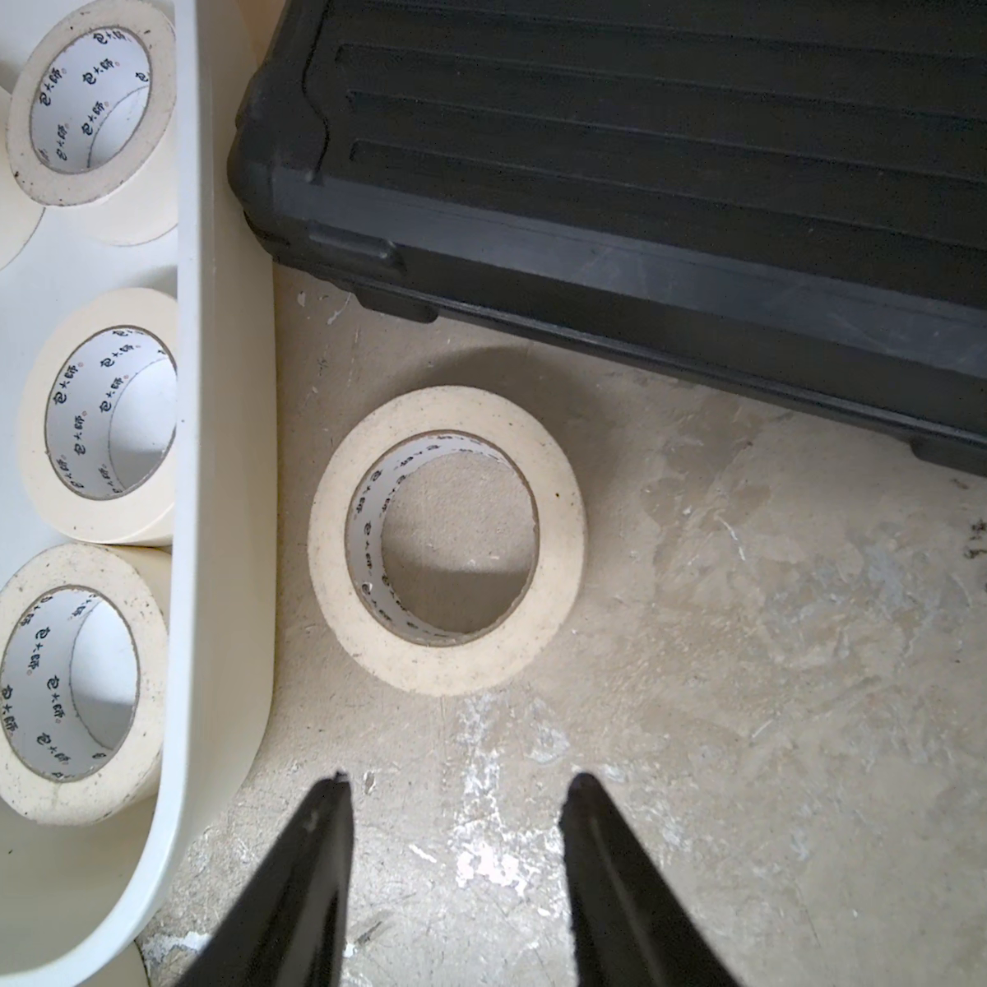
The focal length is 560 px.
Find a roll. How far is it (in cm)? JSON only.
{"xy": [434, 423], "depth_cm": 22.5}
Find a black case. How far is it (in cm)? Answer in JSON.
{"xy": [895, 217], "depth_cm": 15.5}
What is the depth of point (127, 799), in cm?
23.8
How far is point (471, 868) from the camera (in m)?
0.236
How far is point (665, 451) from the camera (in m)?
0.236
